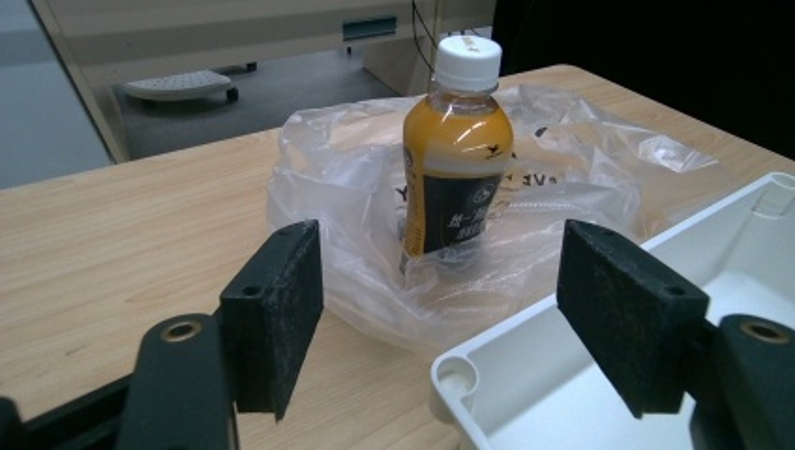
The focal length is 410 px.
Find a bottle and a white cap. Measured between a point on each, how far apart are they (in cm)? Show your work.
Bottle: at (456, 126), depth ≈ 19.3 cm
White cap: at (471, 53), depth ≈ 17.9 cm
Gap in the image plane ≈ 2.9 cm
Depth gap = 19.3 − 17.9 = 1.4 cm
Distance = √(gap in the image plane² + depth gap²) = √(2.9² + 1.4²) = 3.2 cm
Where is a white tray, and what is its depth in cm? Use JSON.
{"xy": [522, 390], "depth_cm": 21.7}
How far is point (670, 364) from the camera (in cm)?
6.9
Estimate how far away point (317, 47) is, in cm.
139.2
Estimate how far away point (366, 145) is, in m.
0.30
